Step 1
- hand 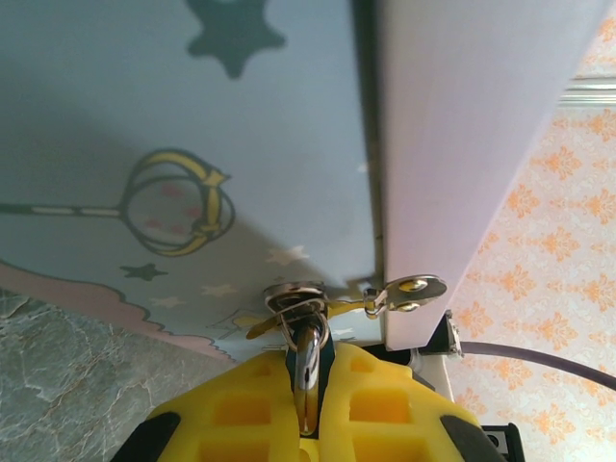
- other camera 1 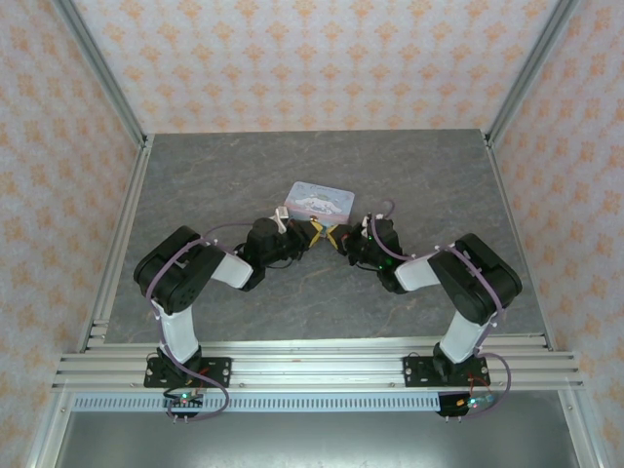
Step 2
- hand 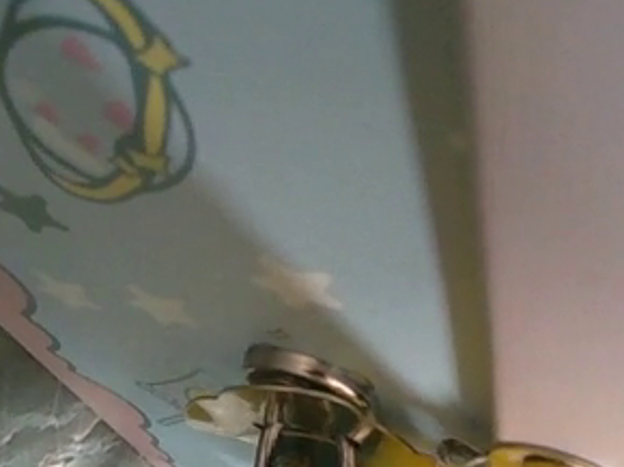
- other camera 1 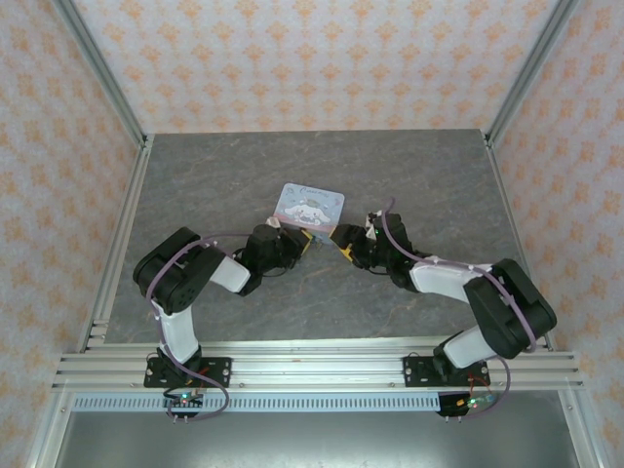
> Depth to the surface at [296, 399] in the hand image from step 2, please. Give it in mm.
approx. 80 millimetres
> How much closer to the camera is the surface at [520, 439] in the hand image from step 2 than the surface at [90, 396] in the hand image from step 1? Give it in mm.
49 millimetres
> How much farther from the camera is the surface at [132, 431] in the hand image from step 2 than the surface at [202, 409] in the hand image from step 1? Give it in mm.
56 millimetres
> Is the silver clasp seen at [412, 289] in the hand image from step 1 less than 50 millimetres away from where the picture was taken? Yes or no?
no
